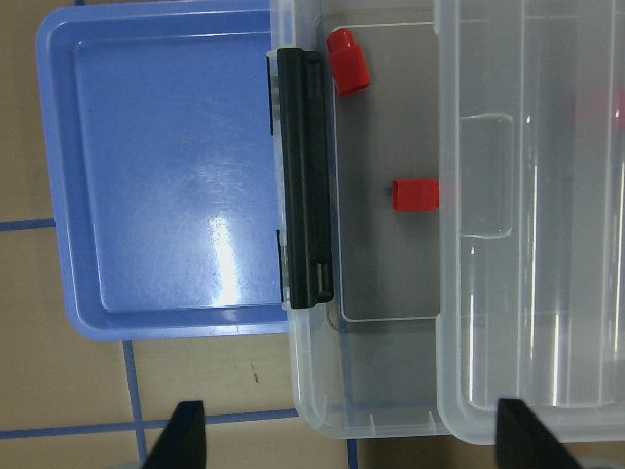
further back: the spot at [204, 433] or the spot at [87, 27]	spot at [87, 27]
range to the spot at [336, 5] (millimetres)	473
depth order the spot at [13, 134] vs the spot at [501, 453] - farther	spot at [13, 134]
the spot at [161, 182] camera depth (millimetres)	501
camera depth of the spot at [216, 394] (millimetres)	534
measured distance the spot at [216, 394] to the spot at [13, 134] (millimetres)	351
